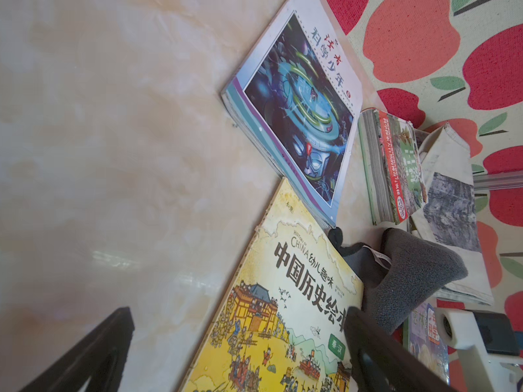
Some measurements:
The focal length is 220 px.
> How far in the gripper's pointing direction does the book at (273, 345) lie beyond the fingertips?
about 5.0 cm
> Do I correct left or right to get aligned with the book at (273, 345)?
right
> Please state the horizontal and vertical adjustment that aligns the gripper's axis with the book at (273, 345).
3.0 cm right; 10.6 cm down
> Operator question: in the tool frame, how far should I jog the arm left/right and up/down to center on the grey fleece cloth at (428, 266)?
22.1 cm right; 9.8 cm down
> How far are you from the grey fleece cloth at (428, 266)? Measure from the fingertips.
about 27.4 cm
